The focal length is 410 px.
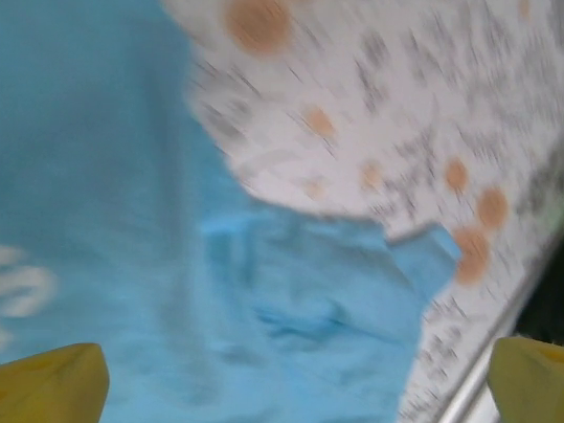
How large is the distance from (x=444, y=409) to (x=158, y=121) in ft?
0.82

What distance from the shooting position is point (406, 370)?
256 millimetres

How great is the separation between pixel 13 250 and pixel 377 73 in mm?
223

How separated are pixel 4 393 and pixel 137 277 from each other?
0.14 meters

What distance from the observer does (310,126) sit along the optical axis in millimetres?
241

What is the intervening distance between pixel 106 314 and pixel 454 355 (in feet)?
0.71

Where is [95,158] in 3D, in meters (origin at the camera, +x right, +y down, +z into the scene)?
(-0.092, -0.026, 0.203)

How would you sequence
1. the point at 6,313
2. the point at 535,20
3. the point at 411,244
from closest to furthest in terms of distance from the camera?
the point at 6,313, the point at 411,244, the point at 535,20

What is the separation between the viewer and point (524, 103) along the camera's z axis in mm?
295

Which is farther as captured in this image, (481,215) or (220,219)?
(481,215)

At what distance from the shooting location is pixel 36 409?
7.1 cm

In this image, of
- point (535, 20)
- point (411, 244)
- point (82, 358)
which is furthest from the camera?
point (535, 20)

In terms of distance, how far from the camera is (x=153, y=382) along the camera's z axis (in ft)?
0.68

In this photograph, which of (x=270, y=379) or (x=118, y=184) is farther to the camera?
(x=270, y=379)

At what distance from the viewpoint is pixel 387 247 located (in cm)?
25.4

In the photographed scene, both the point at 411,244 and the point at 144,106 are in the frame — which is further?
the point at 411,244

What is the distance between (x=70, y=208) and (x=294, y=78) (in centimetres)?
14.0

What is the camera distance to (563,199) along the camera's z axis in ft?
1.00

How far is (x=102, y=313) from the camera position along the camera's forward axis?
201 mm

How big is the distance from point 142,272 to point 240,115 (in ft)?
0.32

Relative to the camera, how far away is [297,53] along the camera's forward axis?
239mm

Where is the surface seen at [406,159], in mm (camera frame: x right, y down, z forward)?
(81, -33, 262)

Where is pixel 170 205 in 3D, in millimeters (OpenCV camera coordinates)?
(-58, -3, 213)
